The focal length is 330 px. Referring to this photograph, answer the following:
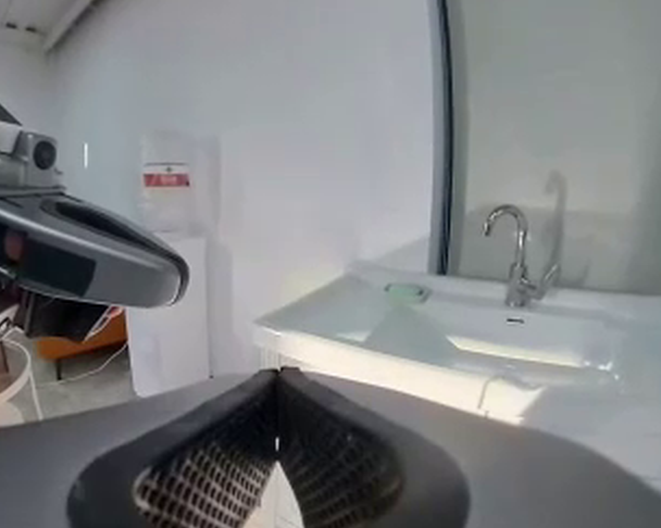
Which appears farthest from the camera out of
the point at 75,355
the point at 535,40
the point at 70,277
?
the point at 75,355

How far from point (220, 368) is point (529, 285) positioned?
1308mm

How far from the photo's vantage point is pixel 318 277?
1129 mm

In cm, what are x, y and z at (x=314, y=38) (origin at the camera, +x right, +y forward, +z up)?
(-3.8, 95.3, 76.4)

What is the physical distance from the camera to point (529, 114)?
0.83 m

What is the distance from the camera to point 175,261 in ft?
0.54

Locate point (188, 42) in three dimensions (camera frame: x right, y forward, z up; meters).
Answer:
(-0.674, 1.257, 1.059)

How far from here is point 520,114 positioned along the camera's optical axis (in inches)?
33.18

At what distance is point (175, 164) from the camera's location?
1224 millimetres

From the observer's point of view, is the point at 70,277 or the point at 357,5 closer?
the point at 70,277

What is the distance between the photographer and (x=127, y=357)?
171.9 cm

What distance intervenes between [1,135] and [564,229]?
1.13 metres

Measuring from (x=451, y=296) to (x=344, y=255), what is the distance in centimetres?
35.3

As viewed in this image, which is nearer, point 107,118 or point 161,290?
point 161,290

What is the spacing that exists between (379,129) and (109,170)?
5.929 ft

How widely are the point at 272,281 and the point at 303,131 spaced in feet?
1.85

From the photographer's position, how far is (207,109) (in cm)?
125.4

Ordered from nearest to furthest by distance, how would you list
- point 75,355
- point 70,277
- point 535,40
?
point 70,277
point 535,40
point 75,355

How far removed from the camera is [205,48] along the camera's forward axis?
120.8 cm

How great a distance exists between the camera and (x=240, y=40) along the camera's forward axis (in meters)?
1.10

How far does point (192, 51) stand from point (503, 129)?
1367mm

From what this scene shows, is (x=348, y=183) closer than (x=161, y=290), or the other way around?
(x=161, y=290)

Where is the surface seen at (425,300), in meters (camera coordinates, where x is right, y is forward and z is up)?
(0.249, 0.874, -0.100)
